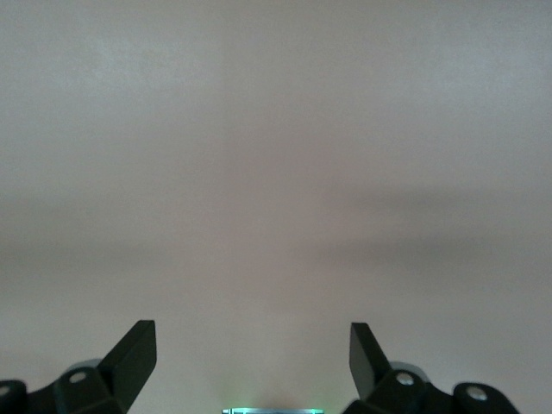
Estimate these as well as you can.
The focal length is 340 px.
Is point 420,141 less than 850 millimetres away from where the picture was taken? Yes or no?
yes
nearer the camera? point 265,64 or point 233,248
point 265,64
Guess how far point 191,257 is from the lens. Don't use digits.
five hundred forty-eight millimetres
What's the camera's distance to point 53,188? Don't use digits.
five hundred sixteen millimetres
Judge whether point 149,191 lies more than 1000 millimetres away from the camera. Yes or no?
no
